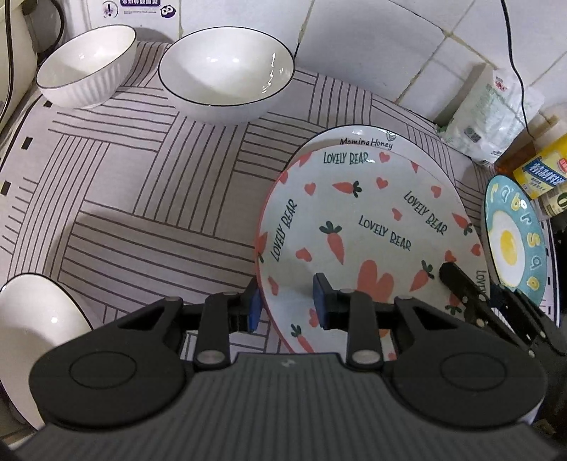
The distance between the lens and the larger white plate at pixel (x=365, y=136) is 222 millimeters.
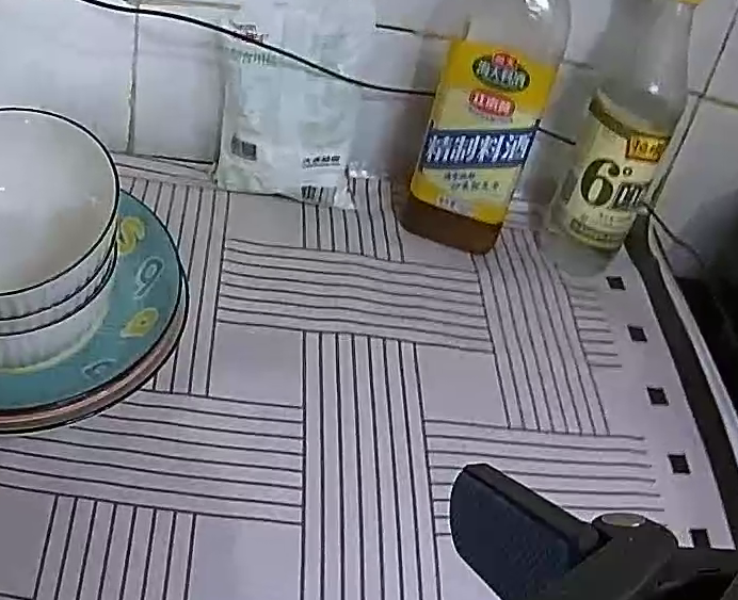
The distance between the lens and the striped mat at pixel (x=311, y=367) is 476 millimeters.
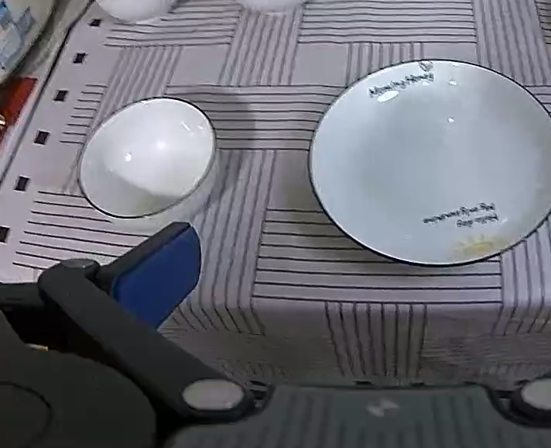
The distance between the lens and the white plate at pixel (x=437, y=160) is 457 millimeters.
